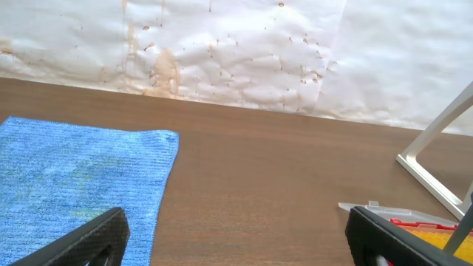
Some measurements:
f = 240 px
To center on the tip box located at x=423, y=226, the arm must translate right.
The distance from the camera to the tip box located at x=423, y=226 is 33 centimetres.
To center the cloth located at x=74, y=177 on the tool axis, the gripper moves 22 centimetres left and 12 centimetres down.
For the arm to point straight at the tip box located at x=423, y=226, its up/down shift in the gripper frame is 19 centimetres down.
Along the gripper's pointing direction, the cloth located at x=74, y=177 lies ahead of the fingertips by 18 centimetres.
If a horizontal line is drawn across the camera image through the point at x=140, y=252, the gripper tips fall above it.
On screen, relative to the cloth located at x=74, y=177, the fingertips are lower.
